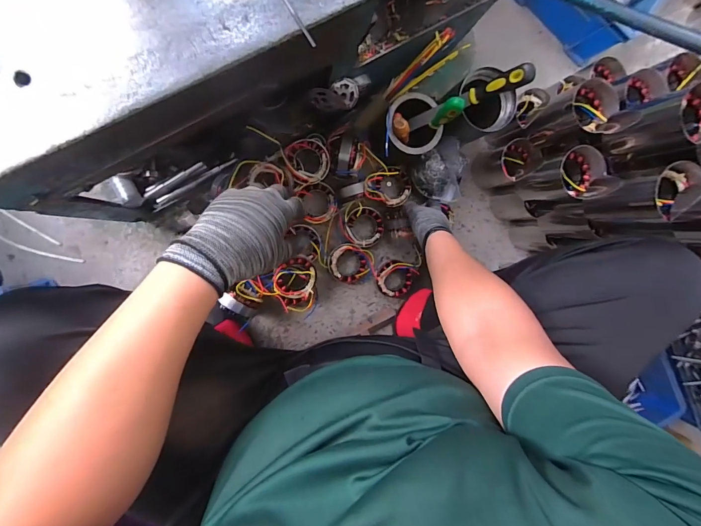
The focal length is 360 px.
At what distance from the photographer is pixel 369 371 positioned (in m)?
0.388

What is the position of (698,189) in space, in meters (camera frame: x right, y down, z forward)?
(0.513, -0.108, 0.526)

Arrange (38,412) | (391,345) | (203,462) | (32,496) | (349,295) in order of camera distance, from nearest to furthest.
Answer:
(32,496) < (38,412) < (203,462) < (391,345) < (349,295)

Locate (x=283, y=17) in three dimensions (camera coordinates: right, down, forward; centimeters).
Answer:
(-6.6, -24.2, 35.1)

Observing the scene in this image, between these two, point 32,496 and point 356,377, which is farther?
point 356,377

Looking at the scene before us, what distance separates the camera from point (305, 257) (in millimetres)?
739

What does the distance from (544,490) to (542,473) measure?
0.53 inches

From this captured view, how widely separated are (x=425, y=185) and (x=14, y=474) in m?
0.747

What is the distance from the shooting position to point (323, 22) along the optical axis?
36.2cm

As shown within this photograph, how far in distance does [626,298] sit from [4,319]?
0.630m

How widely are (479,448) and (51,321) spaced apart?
37.7cm

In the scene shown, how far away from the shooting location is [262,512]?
278 mm

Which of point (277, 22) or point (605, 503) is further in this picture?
point (277, 22)

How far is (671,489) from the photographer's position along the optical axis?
0.666 ft

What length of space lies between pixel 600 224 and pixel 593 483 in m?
0.607

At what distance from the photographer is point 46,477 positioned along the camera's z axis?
25.0 cm

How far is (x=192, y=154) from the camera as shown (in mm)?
700

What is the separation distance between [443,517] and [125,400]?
0.818 ft

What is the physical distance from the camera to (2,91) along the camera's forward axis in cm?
31.6

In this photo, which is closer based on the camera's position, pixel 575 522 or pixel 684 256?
pixel 575 522

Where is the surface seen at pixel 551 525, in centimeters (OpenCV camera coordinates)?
(11.3, 14.7, 20.0)

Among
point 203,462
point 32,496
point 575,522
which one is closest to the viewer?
point 575,522

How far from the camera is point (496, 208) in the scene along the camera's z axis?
901mm
